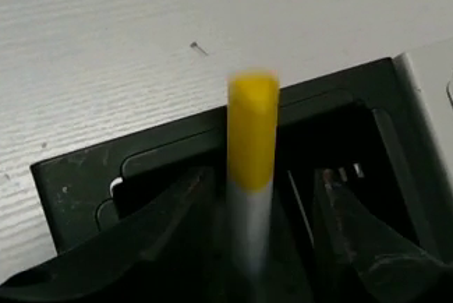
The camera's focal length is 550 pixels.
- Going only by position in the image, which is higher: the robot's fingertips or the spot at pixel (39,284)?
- the robot's fingertips
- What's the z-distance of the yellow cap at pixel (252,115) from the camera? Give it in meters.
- 0.131 m
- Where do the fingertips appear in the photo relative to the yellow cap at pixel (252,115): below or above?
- below
